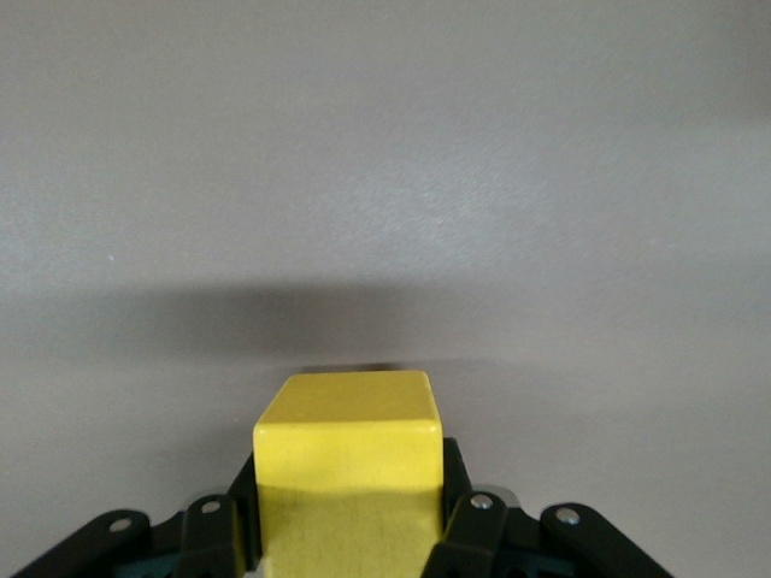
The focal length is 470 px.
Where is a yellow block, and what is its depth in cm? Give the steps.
Pixel: (349, 442)
Opposite edges: (257, 474), (441, 474)
Size in the image = 441 - 257 = 184 px
True size ~ 5.0 cm
Depth = focal length * true size / size in the image = 470 * 5.0 / 184 = 12.8 cm
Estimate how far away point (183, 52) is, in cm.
18.4
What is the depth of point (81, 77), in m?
0.18
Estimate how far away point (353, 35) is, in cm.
18.6
